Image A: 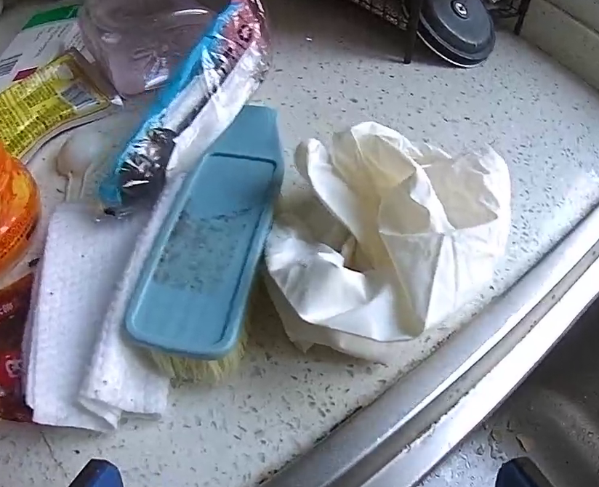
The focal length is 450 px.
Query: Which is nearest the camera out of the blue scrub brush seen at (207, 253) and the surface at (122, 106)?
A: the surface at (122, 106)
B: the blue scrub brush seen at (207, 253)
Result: B
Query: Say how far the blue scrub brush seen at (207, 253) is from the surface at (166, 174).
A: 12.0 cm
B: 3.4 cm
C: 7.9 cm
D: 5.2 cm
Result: D
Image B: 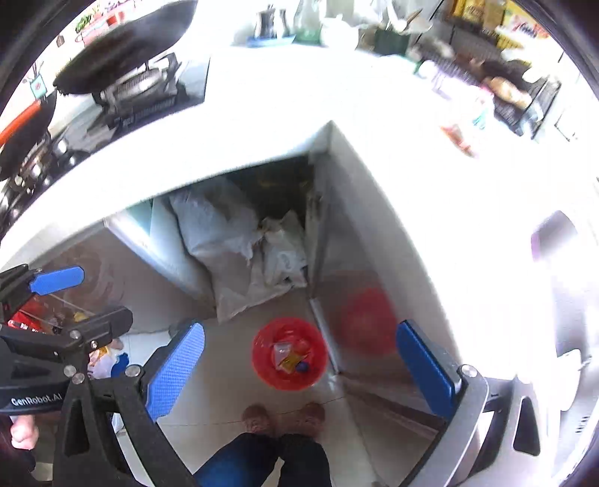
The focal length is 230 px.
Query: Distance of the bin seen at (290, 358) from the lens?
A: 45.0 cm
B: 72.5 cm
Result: B
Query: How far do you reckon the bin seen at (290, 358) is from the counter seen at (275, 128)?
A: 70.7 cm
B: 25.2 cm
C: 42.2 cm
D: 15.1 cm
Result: A
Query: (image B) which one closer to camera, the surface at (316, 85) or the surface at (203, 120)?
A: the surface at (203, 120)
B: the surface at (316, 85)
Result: A
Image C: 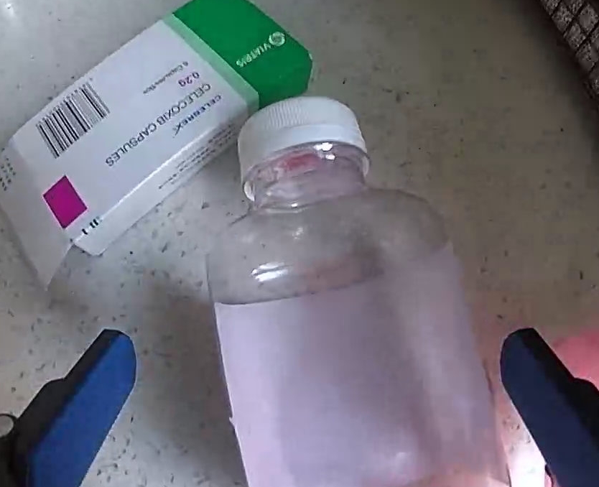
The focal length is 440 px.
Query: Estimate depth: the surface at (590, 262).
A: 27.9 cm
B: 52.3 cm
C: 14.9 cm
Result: C
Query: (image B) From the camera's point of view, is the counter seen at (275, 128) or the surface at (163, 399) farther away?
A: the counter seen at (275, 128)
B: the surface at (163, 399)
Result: A
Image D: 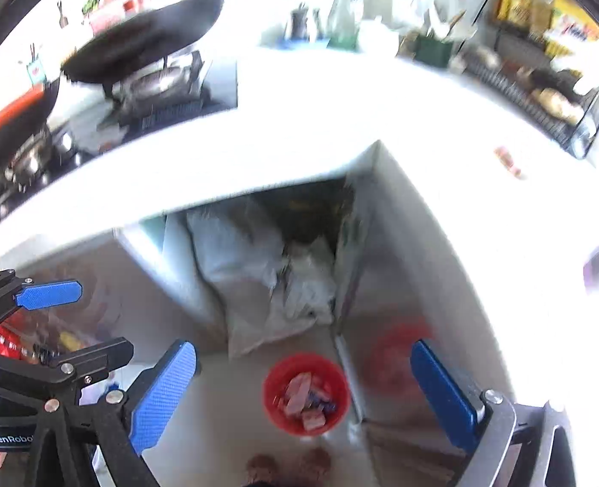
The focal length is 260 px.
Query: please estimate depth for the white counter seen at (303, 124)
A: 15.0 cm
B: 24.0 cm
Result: B
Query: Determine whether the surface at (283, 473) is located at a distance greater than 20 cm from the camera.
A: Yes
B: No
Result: A
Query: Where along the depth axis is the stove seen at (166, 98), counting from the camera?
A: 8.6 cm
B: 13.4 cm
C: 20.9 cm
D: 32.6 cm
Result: D
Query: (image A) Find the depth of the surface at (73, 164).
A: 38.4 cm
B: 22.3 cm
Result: B
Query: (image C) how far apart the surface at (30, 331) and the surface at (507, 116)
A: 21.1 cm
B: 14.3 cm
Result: A
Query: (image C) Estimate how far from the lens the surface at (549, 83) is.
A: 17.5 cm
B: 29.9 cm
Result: A
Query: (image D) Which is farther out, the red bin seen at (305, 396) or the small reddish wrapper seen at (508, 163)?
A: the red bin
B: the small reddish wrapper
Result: A
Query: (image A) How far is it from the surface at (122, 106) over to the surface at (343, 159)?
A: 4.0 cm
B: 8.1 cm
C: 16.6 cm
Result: C
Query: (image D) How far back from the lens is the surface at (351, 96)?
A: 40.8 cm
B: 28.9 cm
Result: B
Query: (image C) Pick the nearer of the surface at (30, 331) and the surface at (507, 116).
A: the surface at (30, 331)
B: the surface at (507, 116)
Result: A
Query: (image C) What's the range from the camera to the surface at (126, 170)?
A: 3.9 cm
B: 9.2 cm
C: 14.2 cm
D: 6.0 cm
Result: C
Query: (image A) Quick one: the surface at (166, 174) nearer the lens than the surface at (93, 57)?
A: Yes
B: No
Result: A
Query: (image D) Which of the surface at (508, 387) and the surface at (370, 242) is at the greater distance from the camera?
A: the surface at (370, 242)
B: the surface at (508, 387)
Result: A
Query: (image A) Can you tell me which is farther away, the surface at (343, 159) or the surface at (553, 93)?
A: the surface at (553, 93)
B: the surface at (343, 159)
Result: A
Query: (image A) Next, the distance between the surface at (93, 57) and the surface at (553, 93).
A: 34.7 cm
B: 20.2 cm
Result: A
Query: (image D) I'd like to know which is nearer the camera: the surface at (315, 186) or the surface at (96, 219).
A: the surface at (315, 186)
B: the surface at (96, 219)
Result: B
